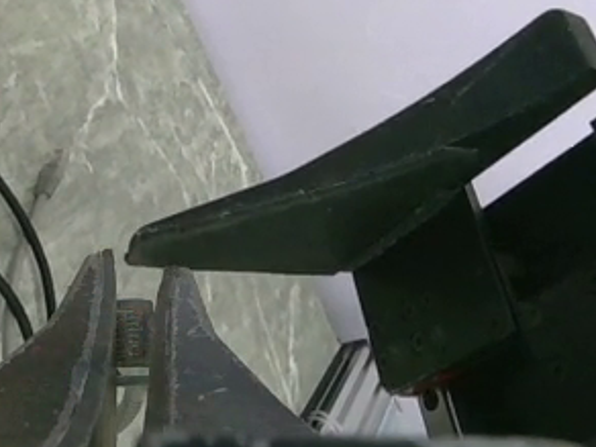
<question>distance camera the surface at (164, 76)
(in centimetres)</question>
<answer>Approximately 69.4 centimetres</answer>
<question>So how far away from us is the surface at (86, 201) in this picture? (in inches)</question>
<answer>Approximately 21.5 inches</answer>
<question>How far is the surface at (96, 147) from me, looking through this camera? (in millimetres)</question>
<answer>Approximately 575 millimetres</answer>
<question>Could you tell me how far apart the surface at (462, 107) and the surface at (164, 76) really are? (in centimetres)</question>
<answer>Approximately 52.9 centimetres</answer>
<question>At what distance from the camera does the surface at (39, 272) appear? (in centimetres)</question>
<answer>Approximately 47.7 centimetres</answer>
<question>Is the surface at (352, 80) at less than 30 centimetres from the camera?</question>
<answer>Nope</answer>
